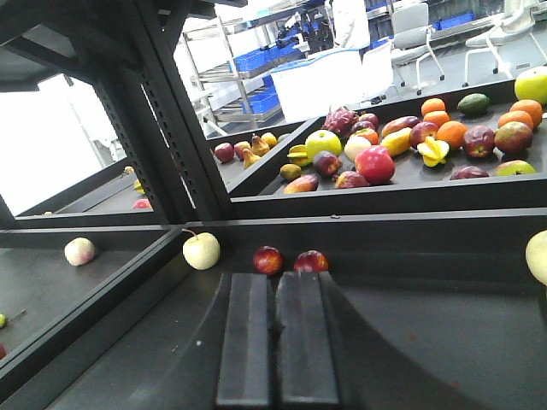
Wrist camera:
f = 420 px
the spot at [514, 148] depth estimate = 945 millimeters
the spot at [141, 216]-the spot at [124, 296] closer to camera = the spot at [124, 296]
more remote of the spot at [107, 351] and the spot at [279, 212] = the spot at [279, 212]
range to the spot at [34, 50] = 864 millimeters
camera-to-spot at [111, 120] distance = 1014 millimeters
real distance the spot at [279, 212] to the spot at [124, 296] = 390 millimeters
